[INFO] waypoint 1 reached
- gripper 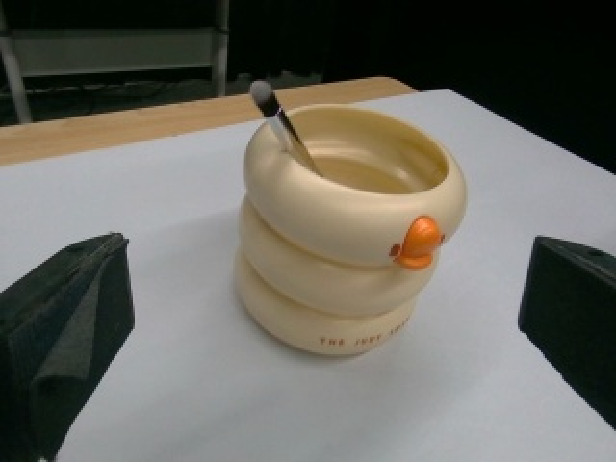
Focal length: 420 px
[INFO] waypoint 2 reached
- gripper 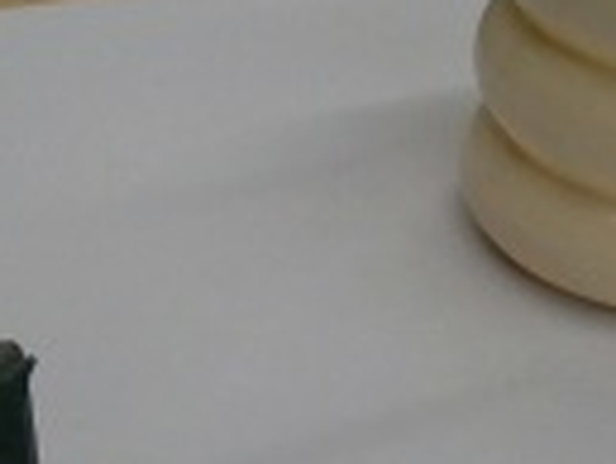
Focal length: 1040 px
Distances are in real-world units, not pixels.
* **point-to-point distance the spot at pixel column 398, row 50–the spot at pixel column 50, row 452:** 217 millimeters
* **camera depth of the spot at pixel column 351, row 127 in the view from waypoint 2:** 340 millimeters
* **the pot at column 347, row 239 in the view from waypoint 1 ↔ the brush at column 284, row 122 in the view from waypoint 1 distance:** 51 millimeters
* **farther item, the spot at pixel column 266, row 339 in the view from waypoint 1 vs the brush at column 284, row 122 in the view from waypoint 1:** The spot at pixel column 266, row 339 in the view from waypoint 1
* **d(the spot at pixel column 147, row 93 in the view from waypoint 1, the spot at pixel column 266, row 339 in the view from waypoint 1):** 1984 millimeters
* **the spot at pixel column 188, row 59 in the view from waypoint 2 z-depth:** 371 millimeters
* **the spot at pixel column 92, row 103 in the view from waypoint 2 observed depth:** 345 millimeters
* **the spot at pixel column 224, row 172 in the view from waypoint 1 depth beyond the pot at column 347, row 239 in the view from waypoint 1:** 169 millimeters
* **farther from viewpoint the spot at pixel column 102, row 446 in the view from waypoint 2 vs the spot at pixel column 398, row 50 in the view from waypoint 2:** The spot at pixel column 398, row 50 in the view from waypoint 2
